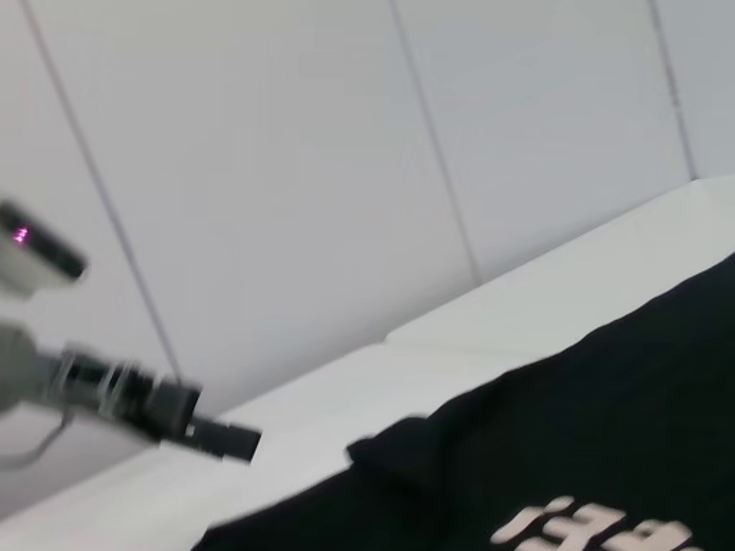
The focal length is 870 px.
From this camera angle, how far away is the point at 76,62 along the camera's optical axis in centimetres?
86.8

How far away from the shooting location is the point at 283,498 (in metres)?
0.584

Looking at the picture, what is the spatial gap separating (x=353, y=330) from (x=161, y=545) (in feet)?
1.473

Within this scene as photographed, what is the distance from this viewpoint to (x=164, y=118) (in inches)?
35.70

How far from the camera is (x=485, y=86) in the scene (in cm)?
109.4

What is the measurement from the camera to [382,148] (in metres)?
1.031

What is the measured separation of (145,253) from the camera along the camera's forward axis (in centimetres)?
89.9

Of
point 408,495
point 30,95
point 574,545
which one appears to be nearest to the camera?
point 574,545

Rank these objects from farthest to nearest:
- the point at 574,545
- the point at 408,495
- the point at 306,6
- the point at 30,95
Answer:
1. the point at 306,6
2. the point at 30,95
3. the point at 408,495
4. the point at 574,545

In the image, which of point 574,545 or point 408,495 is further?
point 408,495

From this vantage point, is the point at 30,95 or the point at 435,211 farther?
the point at 435,211

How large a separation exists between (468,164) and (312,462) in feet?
1.756

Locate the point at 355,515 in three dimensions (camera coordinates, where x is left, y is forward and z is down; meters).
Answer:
(0.008, 0.538, 0.149)

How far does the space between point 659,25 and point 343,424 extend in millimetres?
779

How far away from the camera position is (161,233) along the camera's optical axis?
0.906 m

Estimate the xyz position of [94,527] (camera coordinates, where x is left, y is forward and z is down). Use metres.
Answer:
(0.211, 0.682, 0.195)

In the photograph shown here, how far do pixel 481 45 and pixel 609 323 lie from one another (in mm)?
473

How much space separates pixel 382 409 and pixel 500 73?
1.776 feet

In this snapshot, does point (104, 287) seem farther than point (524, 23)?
No

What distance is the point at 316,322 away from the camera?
3.259 feet

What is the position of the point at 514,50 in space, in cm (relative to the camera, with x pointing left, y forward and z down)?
(-18.7, 110.9, -28.6)

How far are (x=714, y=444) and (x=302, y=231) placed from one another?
57.9cm

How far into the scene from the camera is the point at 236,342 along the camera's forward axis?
0.946 metres
